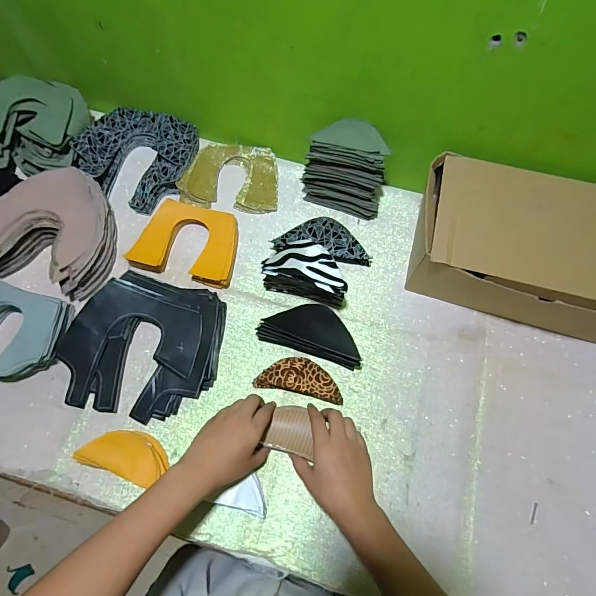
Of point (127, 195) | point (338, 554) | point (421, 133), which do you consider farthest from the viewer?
point (127, 195)

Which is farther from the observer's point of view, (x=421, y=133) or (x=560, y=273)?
(x=421, y=133)

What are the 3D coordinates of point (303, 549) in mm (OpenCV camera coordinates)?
(6, 303, 450)

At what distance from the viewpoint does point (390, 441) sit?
0.502 metres

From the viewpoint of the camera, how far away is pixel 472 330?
1.863 feet

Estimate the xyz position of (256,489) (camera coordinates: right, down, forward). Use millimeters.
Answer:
(-51, 235, 456)

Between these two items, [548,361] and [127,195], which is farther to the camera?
[127,195]

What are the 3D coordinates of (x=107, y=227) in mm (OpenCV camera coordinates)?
(-294, -108, 575)

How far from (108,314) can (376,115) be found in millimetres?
488

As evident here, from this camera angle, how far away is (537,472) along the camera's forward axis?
490 millimetres

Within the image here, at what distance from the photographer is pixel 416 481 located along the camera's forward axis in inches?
19.05

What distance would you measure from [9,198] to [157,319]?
0.295 metres

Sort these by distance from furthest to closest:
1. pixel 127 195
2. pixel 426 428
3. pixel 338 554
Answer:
1. pixel 127 195
2. pixel 426 428
3. pixel 338 554

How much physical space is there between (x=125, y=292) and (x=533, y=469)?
1.991 feet

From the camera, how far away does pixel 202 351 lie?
515 mm

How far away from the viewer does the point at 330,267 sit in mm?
512

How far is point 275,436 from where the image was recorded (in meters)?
0.479

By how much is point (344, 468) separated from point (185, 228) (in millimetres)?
437

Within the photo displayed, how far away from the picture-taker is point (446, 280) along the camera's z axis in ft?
1.663

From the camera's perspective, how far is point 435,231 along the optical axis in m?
0.505

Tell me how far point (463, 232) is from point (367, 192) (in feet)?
0.590

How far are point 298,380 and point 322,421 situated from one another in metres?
0.067

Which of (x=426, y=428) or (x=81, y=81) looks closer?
(x=426, y=428)
